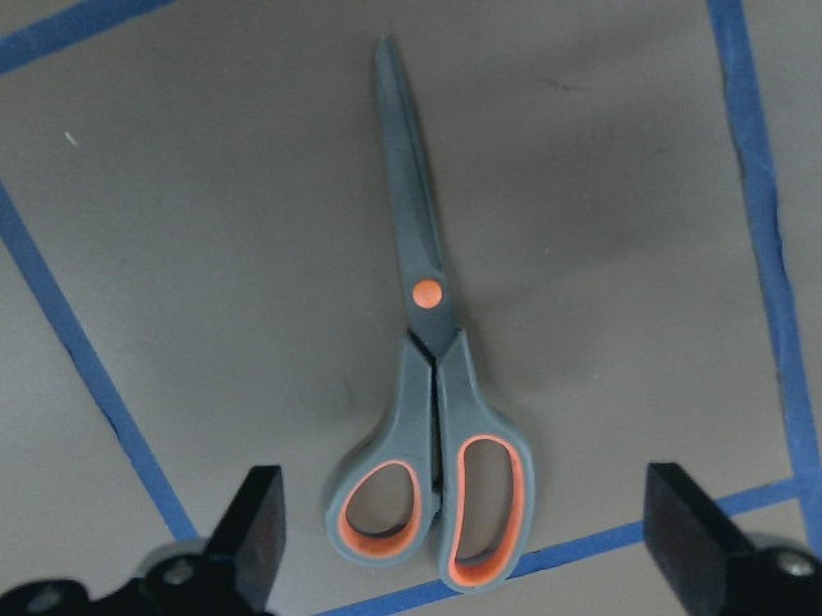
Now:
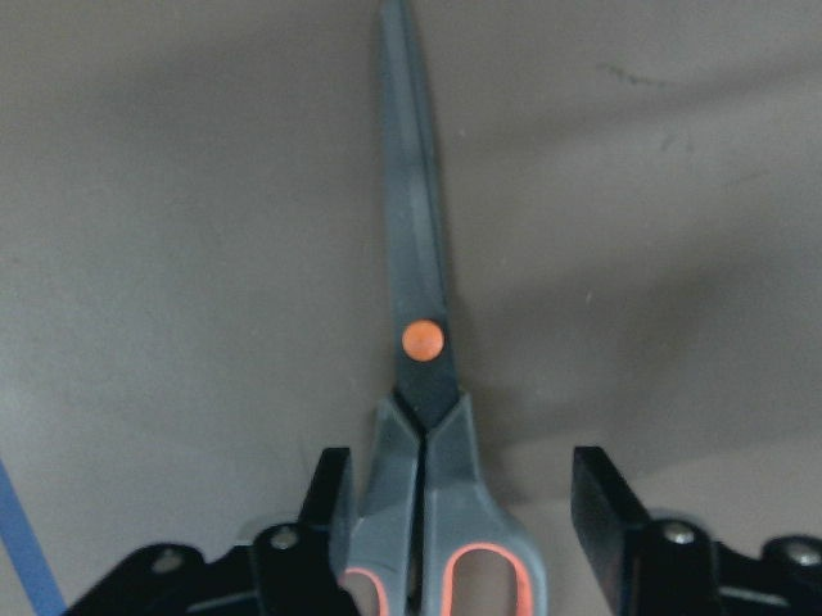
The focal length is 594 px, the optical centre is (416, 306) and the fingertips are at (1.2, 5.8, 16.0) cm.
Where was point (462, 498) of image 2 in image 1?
[465, 404]
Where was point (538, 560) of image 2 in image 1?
[525, 444]
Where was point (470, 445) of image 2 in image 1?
[468, 367]
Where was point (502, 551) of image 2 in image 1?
[498, 439]
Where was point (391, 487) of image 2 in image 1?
[413, 400]
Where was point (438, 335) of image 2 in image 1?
[438, 289]
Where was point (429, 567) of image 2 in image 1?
[446, 455]
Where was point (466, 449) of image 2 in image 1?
[465, 369]
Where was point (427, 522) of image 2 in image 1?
[441, 424]
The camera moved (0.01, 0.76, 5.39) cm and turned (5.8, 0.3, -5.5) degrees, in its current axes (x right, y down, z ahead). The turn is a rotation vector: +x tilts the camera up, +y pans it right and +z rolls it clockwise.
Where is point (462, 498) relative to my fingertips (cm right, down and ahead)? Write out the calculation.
Same point in image 1: (465, 404)
Lens distortion: small
Corrected for the turn = (465, 404) rotated by (-5.8, -0.3, 5.5) degrees = (450, 471)
Parallax in y = 471 - 498 = -27 px
Pixels from centre = 471 - 306 = 165 px
Depth = (focal length * move down - pixels from centre * move ahead) / parallax = (594 * 0.76 - 165 * 5.39) / (-27) = (451.44 - 889.35) / (-27) = -437.91 / (-27) = 16.2 cm
Right of the camera = (x - centre x) * depth / focal length = (462 - 416) * 16.2 / 594 = 1.3 cm
Down from the camera = (y - centre y) * depth / focal length = (498 - 306) * 16.2 / 594 = 5.2 cm
Offset = (right, down, depth) - fingertips = (1.3, 5.2, 16.2) - (1.2, 5.8, 16.0) = (0.1, -0.6, 0.2) cm
If I closed now, would that point be between the fingertips? yes
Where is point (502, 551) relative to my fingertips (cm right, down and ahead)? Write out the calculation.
Same point in image 1: (498, 439)
Lens distortion: small
Corrected for the turn = (498, 439) rotated by (-5.8, -0.3, 5.5) degrees = (481, 511)
Parallax in y = 511 - 551 = -40 px
Pixels from centre = 511 - 306 = 205 px
Depth = (focal length * move down - pixels from centre * move ahead) / parallax = (594 * 0.76 - 205 * 5.39) / (-40) = (451.44 - 1104.95) / (-40) = -653.51 / (-40) = 16.3 cm
Right of the camera = (x - centre x) * depth / focal length = (502 - 416) * 16.3 / 594 = 2.4 cm
Down from the camera = (y - centre y) * depth / focal length = (551 - 306) * 16.3 / 594 = 6.7 cm
Offset = (right, down, depth) - fingertips = (2.4, 6.7, 16.3) - (1.2, 5.8, 16.0) = (1.2, 0.9, 0.3) cm
If I closed now, would that point be between the fingertips? yes
